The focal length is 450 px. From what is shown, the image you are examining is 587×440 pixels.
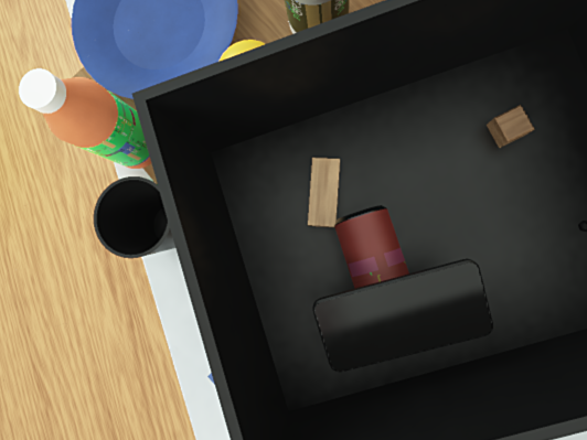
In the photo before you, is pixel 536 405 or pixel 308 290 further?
pixel 308 290

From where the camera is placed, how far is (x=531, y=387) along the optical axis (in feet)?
1.109

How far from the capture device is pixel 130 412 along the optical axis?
1.219 metres

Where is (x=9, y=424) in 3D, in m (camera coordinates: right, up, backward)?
(-0.815, -0.586, -1.252)

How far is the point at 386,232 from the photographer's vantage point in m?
0.412

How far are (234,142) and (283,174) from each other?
2.46 inches

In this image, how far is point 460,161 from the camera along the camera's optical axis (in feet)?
1.499

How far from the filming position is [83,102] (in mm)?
358

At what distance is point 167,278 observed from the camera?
1.583 feet

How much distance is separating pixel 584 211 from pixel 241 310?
1.126 ft

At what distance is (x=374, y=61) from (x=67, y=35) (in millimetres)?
1276

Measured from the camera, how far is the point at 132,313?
1.241 m

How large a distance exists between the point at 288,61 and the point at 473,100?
0.227 metres

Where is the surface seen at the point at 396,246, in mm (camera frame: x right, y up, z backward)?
(95, -25, -416)

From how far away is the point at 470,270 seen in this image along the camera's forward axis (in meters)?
0.375
